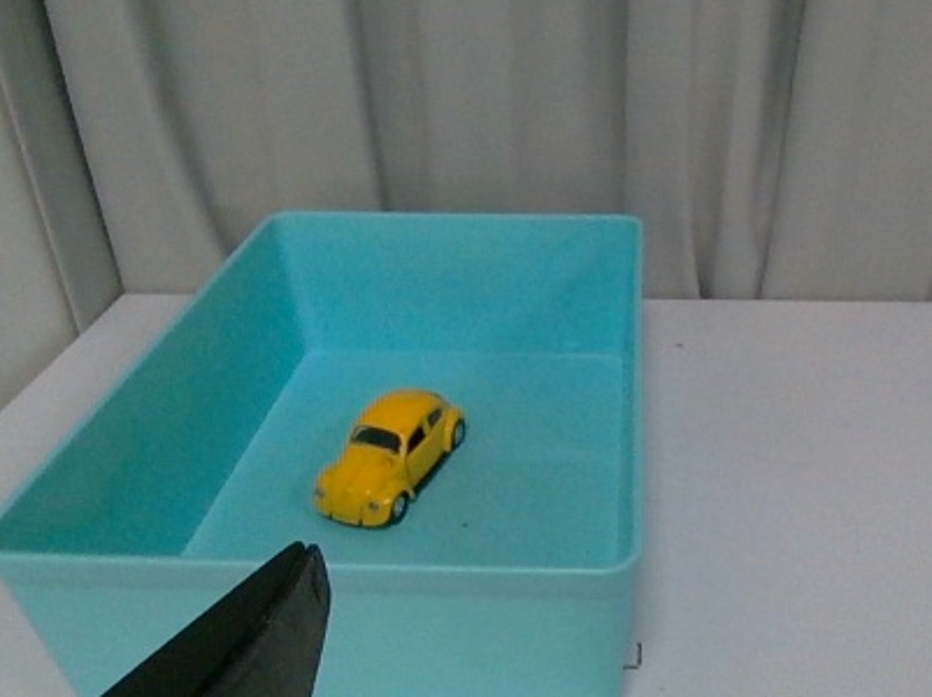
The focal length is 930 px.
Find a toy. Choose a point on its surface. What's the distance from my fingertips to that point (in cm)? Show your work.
Where the fingertips would meet: at (685, 550), depth: about 10.2 cm
Toy: at (410, 428), depth: about 48.0 cm
Ahead = object depth - fingertip depth = 48.0 - 10.2 = 37.8 cm
Right of the fingertips: about -10.9 cm
Down from the fingertips: about 1.7 cm
Straight-line distance = sqrt(ahead^2 + right^2 + down^2) = sqrt(37.8^2 + (-10.9)^2 + 1.7^2) = 39.4 cm
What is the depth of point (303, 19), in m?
0.539
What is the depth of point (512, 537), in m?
0.469
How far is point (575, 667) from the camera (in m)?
0.343
